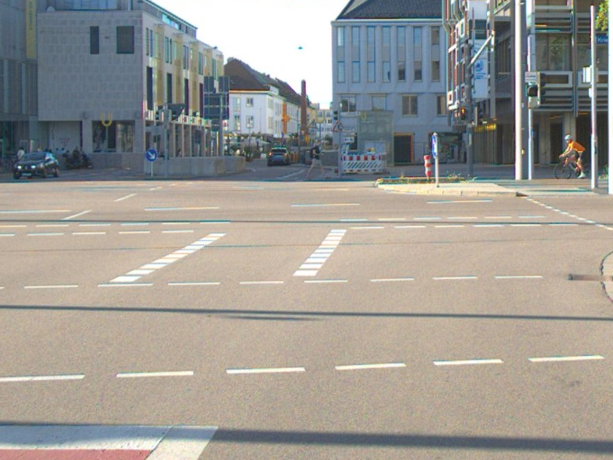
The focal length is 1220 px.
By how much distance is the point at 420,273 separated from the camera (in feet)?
44.8

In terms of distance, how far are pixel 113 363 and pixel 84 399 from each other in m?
1.09

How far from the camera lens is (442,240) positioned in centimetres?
1810

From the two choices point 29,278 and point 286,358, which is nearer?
point 286,358

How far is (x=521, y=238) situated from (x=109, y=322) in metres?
9.42

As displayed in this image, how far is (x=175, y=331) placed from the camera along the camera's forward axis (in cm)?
969

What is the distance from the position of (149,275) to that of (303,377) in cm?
614

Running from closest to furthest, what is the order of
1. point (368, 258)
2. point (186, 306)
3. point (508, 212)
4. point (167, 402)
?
point (167, 402) → point (186, 306) → point (368, 258) → point (508, 212)

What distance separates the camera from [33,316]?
35.2ft

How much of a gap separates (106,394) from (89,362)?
3.46 feet

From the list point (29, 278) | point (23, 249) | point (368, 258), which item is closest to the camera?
point (29, 278)

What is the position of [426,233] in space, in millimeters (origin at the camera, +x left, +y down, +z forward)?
(-1905, 50, 19493)

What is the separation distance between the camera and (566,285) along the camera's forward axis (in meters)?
12.5

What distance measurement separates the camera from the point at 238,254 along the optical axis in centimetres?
1620

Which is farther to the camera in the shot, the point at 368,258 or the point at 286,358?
the point at 368,258

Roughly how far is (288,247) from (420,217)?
19.7 ft

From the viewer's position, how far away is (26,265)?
1509 centimetres

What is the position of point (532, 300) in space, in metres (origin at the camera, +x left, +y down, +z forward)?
(-2.11, 0.64, 11.36)

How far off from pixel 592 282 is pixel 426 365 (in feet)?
16.5

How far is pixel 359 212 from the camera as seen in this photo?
79.1 ft

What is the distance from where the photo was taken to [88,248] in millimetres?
17686

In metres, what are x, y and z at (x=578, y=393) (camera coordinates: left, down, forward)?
(-1.63, 0.95, 7.28)

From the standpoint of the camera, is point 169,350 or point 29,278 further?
point 29,278
